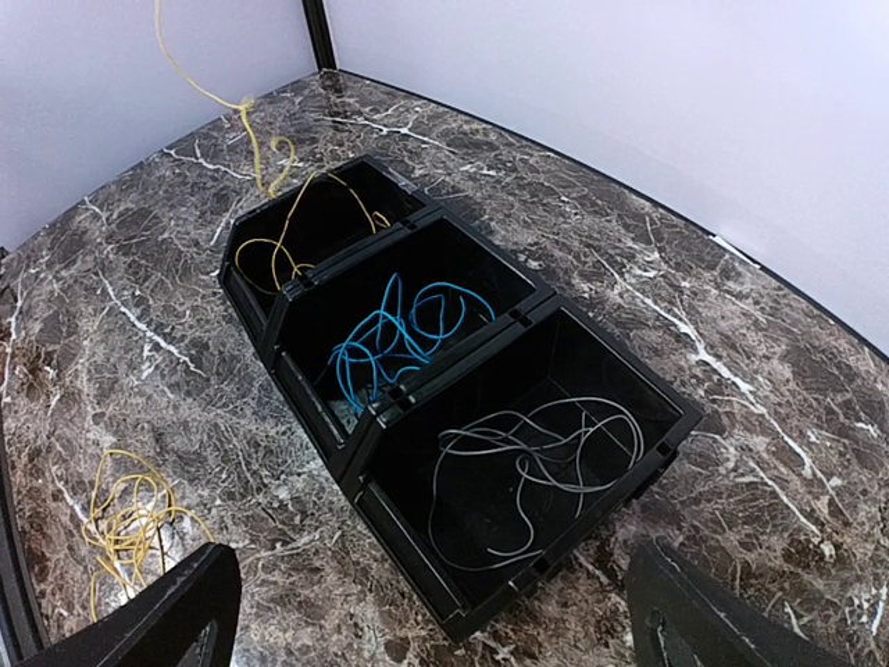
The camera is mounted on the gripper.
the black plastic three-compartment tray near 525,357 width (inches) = 7.1
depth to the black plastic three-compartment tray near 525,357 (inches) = 11.9
